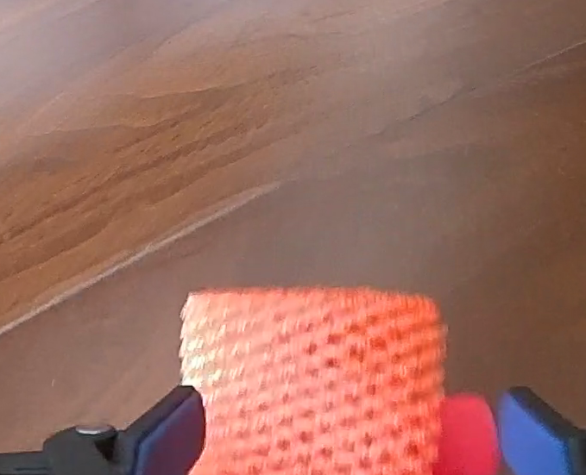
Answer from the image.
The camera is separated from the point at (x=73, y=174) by 0.258 meters.
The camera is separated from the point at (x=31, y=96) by 0.275 meters.
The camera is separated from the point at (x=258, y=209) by 0.249 meters.
